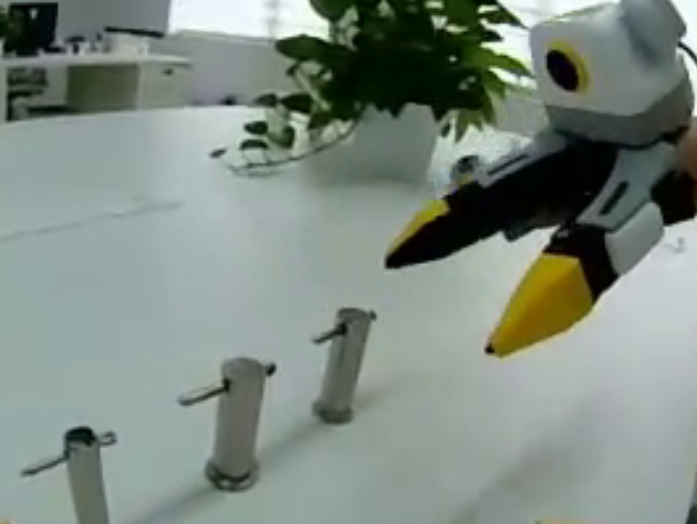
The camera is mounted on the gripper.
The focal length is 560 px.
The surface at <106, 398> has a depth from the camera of 28.8 cm.
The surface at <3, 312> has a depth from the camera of 34.3 cm.
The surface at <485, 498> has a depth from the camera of 27.3 cm.
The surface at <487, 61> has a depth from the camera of 84.4 cm.
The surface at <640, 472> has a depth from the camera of 31.2 cm.
